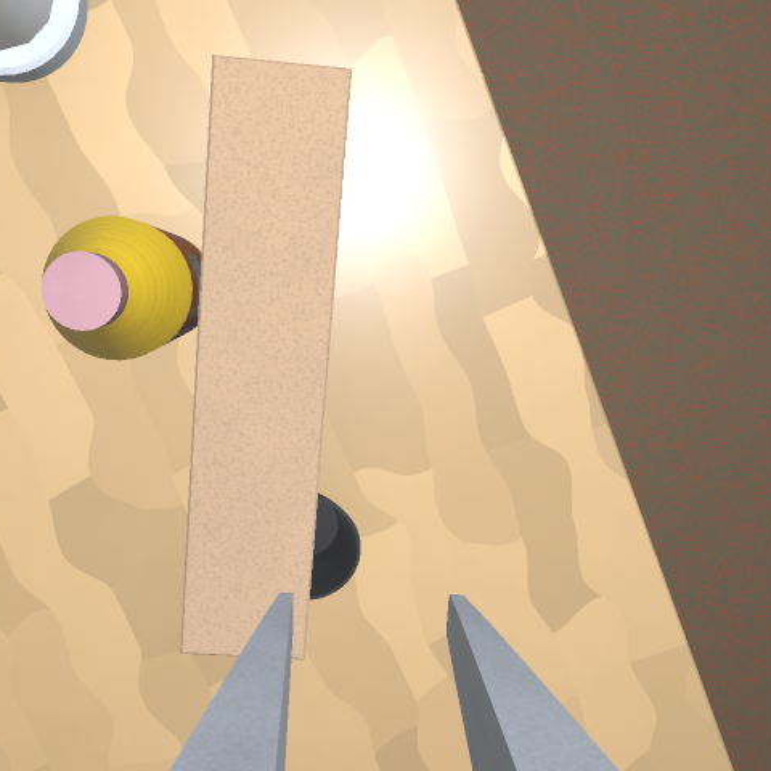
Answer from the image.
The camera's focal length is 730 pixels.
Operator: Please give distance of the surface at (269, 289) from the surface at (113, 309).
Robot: 9.3 cm.
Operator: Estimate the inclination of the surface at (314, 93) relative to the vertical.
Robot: 90 deg.
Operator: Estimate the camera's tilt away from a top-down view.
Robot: 11 deg.
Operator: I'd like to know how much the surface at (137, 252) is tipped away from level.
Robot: 61 deg.
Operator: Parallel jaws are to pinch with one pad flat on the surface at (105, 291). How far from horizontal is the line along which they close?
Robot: 90 deg.
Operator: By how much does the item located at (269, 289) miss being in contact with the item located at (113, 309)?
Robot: 2.0 cm.
